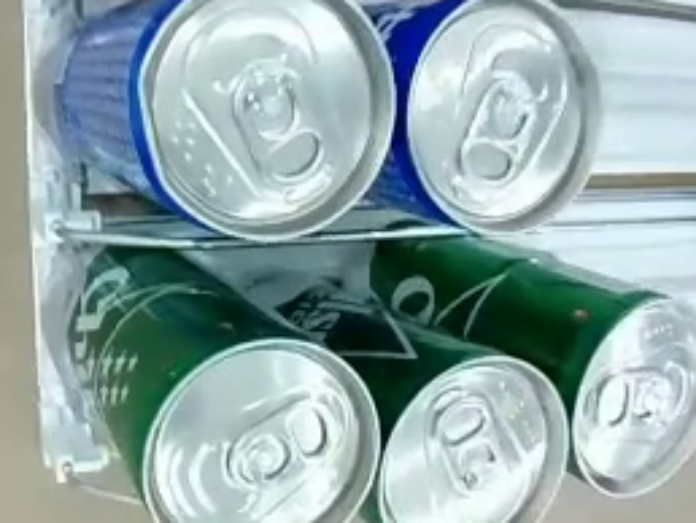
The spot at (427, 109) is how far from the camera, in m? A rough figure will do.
Roughly 0.20 meters.
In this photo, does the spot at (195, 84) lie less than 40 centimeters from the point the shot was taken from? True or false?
True.
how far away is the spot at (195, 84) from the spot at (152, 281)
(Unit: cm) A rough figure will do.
Roughly 9 centimeters.
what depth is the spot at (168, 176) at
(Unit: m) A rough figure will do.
Roughly 0.18 meters.
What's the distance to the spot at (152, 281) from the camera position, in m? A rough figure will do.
Roughly 0.25 meters.
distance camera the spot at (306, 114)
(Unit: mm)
Roughly 185 millimeters.
